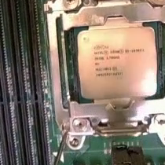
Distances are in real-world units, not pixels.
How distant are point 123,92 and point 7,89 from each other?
0.223 ft

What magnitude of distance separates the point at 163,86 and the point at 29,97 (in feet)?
0.26

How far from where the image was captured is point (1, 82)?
0.597 feet

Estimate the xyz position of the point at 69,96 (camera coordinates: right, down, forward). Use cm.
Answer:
(-0.7, 0.8, 17.7)

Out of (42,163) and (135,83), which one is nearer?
(135,83)

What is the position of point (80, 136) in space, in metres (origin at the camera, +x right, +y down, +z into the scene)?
(-0.001, 0.032, 0.186)

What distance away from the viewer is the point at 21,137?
187 millimetres

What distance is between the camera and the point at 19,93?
18.3cm

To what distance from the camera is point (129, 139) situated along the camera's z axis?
0.18 meters

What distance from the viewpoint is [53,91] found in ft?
0.59

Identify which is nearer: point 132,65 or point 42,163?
point 132,65

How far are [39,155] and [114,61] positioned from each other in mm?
73

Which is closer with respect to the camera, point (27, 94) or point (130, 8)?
point (130, 8)

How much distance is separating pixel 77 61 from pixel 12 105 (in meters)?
0.05

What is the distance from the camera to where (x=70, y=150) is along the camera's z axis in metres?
0.19

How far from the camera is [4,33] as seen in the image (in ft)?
0.59

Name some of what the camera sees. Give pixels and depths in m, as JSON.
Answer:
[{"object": "cpu", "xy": [118, 62], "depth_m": 0.168}, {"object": "socket", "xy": [59, 74], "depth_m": 0.177}]

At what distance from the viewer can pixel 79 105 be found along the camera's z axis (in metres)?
0.18
